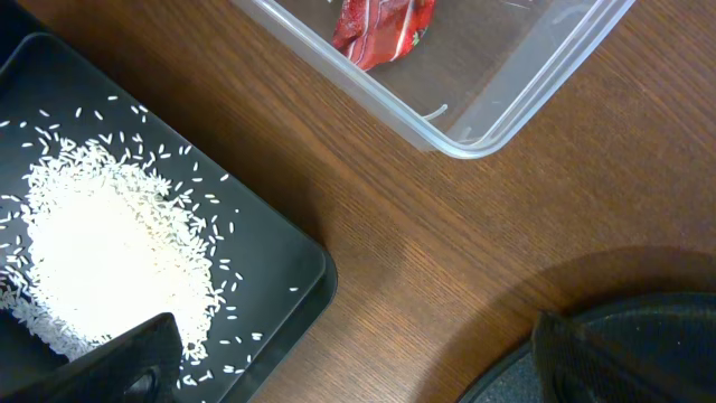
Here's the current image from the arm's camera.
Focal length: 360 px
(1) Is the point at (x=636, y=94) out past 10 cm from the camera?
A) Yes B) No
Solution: A) Yes
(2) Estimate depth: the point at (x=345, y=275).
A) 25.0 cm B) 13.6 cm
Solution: A) 25.0 cm
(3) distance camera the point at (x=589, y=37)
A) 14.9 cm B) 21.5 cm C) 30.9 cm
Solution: A) 14.9 cm
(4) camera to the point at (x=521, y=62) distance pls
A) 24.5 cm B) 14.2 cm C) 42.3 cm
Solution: A) 24.5 cm
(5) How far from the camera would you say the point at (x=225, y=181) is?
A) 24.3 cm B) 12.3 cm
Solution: A) 24.3 cm
